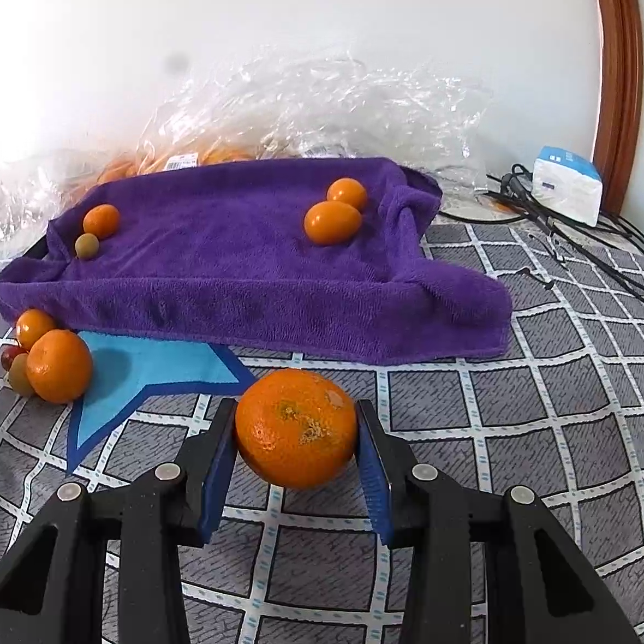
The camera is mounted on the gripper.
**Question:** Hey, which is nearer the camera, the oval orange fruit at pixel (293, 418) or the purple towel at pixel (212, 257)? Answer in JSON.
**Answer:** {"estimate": "oval orange fruit"}

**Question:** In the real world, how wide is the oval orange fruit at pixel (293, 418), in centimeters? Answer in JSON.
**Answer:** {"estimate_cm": 3.7}

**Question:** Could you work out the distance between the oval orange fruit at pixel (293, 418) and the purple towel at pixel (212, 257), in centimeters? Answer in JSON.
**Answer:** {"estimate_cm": 17.5}

